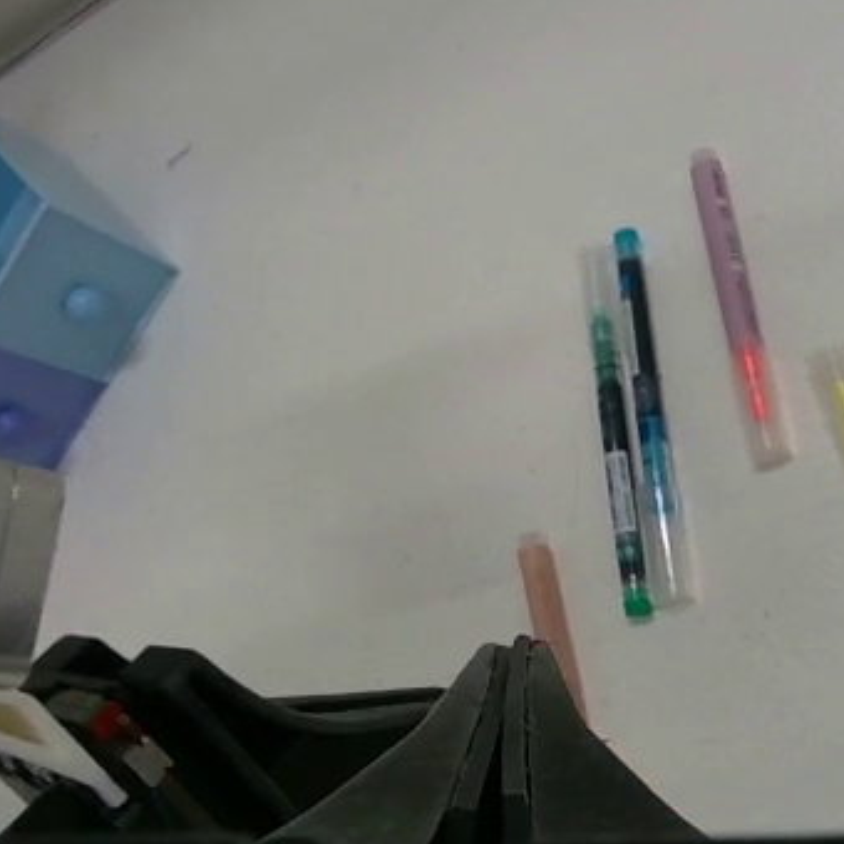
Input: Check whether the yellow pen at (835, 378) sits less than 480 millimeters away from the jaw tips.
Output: Yes
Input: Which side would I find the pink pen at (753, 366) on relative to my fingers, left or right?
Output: Right
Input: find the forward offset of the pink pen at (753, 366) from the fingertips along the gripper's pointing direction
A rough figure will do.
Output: 173 millimeters
